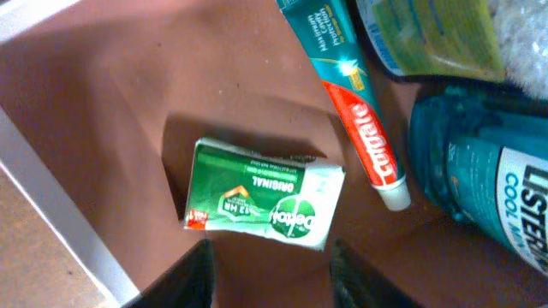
Question: the depth at the surface at [516, 199]?
Answer: About 0.107 m.

Question: Length of the straight line joining the surface at [449, 181] and the surface at [142, 132]?
Answer: About 0.181 m.

Question: Would the surface at [449, 181] be farther from the viewpoint than the surface at [142, 132]? True or false?
Answer: False.

Question: please estimate depth for the surface at [279, 261]
Answer: About 0.205 m.

Question: In terms of depth, which comes first from the camera: the surface at [443, 289] or the surface at [374, 221]?
Answer: The surface at [443, 289].

Question: What's the distance from my viewpoint to the surface at [240, 100]?
Answer: About 0.171 m.

Question: Can you estimate how far the surface at [443, 289] is from the surface at [374, 221]?
Answer: About 0.058 m.

